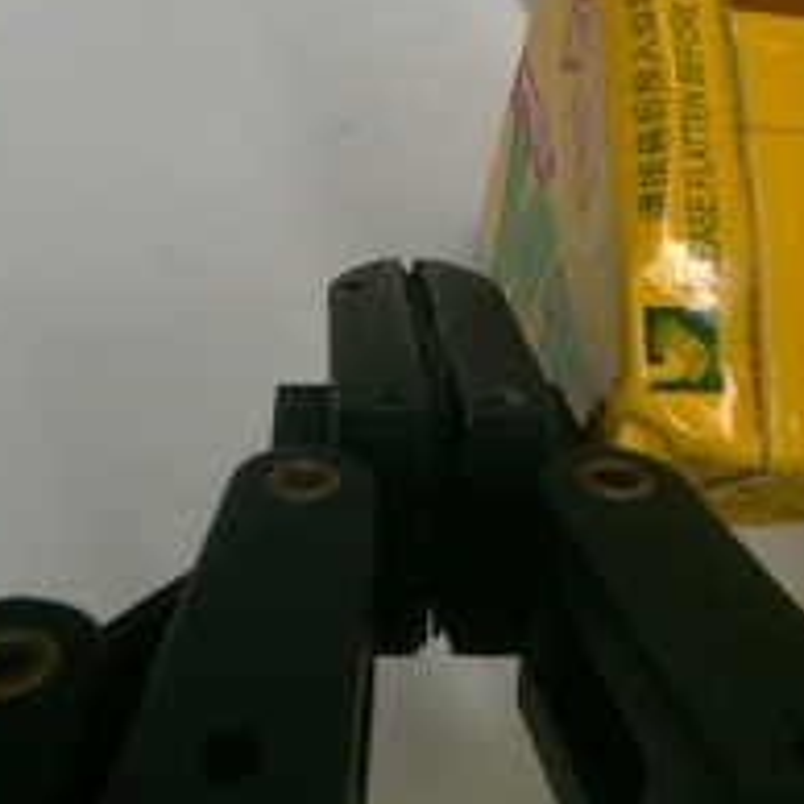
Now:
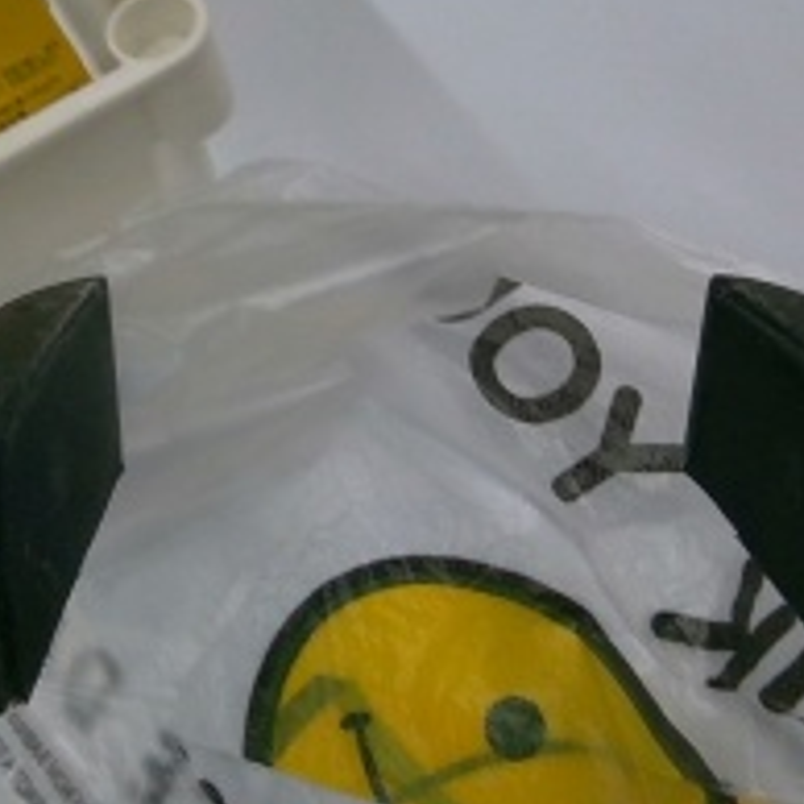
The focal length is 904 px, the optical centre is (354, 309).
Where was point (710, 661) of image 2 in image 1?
out of view
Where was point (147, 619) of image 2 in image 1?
out of view
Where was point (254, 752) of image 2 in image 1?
out of view
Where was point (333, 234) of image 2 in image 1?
out of view
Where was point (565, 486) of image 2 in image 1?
out of view
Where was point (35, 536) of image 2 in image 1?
on the gripper
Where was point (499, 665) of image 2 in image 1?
out of view
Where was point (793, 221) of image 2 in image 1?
out of view
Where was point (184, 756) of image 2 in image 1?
out of view
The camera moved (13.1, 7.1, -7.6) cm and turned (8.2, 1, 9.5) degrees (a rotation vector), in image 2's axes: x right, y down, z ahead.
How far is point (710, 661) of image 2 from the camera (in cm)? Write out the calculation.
Match in image 1: out of view, so can't triangulate
Estimated depth ≈ 18.0 cm
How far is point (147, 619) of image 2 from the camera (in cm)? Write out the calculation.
Match in image 1: out of view, so can't triangulate
Estimated depth ≈ 19.7 cm
